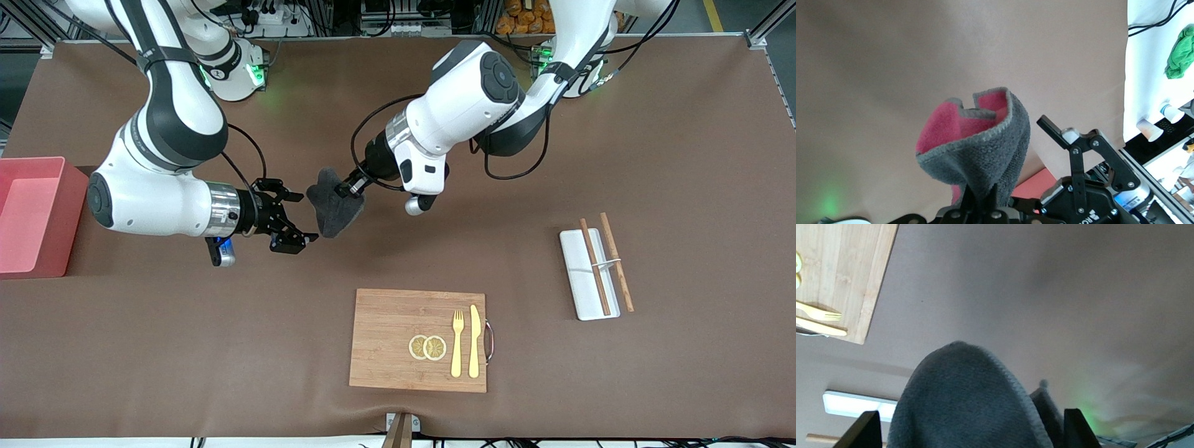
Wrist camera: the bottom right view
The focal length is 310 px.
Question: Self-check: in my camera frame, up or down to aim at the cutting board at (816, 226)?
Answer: To be aimed dead at the cutting board at (816, 226), I should move in my camera view up.

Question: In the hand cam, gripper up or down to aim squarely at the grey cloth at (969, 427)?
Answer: From the wrist cam's viewpoint, getting the tool on the grey cloth at (969, 427) means going down.

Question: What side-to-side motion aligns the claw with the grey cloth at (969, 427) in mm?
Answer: In the left-right direction, the grey cloth at (969, 427) is displaced from the claw by 3 mm to the left.

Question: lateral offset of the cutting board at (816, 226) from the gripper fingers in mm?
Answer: The TCP must translate sideways to align with the cutting board at (816, 226), by 218 mm to the left.

